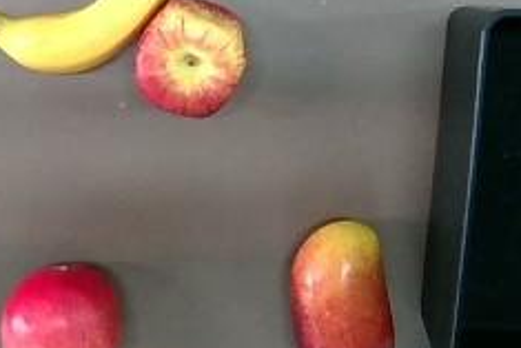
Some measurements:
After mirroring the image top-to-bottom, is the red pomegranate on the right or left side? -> left
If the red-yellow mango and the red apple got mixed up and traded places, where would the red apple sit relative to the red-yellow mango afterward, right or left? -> right
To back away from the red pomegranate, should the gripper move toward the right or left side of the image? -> right
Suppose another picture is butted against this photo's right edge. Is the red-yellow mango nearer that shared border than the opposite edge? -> yes
